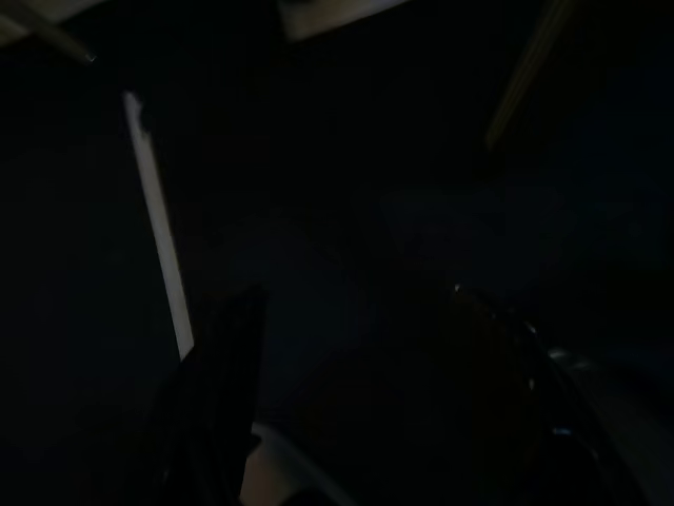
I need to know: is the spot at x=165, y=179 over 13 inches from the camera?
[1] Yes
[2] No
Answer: 1
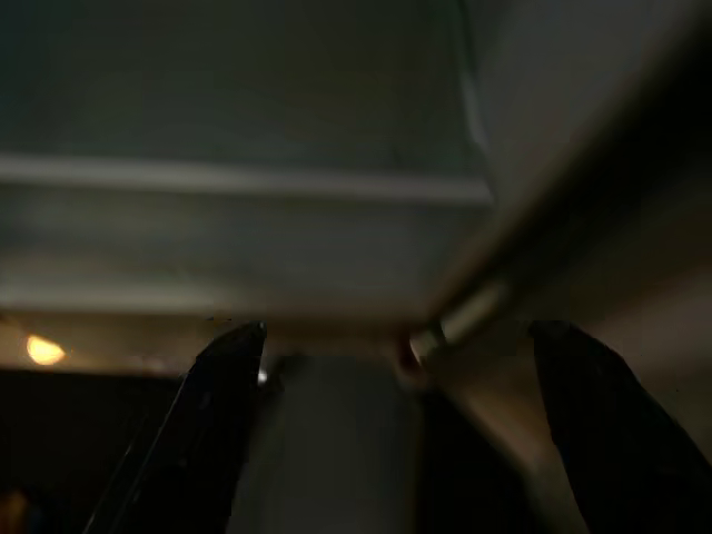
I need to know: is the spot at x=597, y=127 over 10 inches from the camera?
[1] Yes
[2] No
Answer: 2
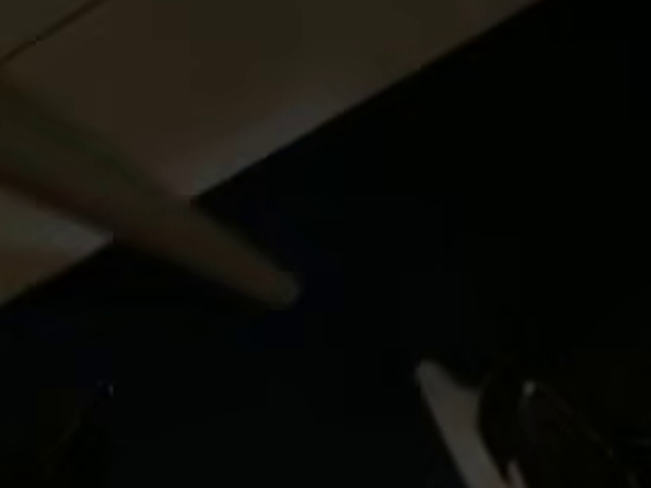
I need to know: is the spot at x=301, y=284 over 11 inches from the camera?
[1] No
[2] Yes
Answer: 2
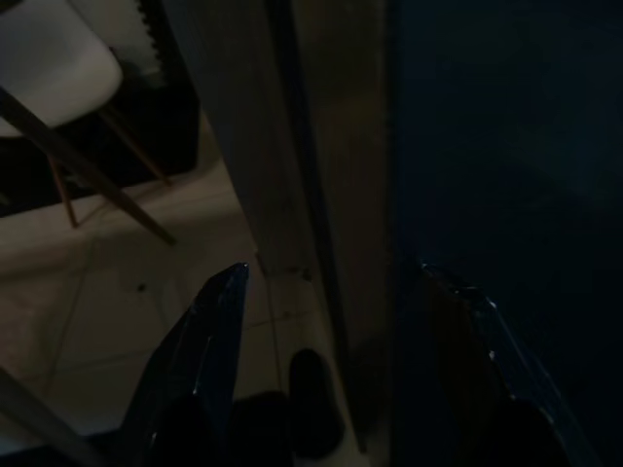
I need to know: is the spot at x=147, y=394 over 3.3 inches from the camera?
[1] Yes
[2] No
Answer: 2
